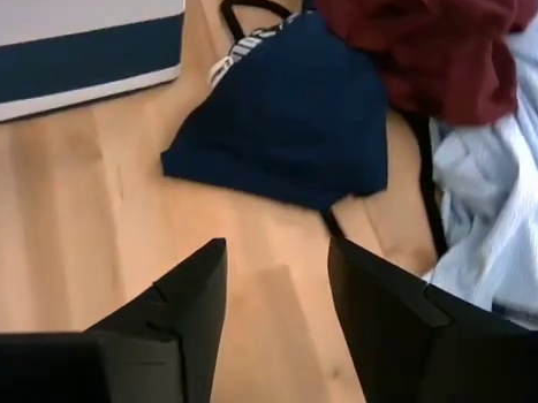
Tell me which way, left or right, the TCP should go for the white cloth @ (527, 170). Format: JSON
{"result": "right"}
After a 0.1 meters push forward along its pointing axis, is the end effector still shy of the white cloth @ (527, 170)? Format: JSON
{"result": true}
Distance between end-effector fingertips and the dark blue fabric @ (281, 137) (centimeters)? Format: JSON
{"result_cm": 22.9}
